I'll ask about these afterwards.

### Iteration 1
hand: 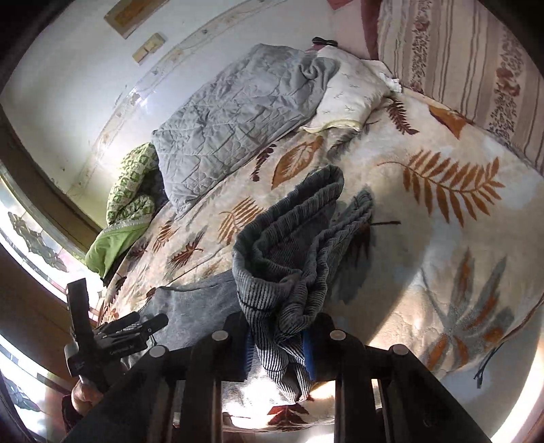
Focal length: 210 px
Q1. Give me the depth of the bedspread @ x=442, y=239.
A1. ~16.6 cm

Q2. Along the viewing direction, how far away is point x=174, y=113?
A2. ~58.9 cm

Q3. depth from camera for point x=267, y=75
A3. ~42.5 cm


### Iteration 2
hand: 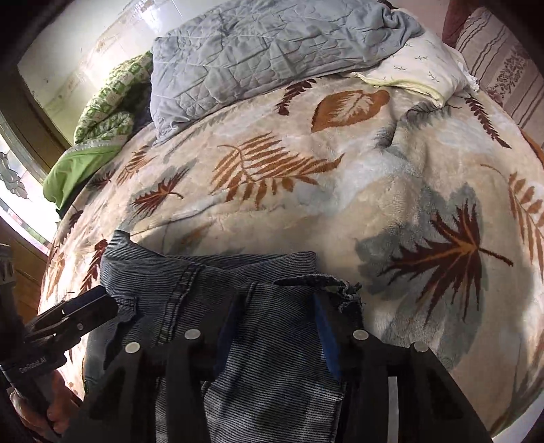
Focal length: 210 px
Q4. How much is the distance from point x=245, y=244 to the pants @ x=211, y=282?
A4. ~6.2 cm

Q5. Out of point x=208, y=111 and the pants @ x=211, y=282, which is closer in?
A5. the pants @ x=211, y=282

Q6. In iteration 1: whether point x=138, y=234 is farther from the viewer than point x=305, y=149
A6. yes

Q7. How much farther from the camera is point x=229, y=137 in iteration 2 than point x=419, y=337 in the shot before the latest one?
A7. 16.2 cm

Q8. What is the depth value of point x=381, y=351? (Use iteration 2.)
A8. ~6.4 cm

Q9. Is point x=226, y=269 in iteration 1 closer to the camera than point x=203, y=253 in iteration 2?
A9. no

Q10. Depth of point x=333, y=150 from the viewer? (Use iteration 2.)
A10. ~20.9 cm

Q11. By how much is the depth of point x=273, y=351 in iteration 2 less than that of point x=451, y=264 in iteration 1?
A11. 5.5 cm

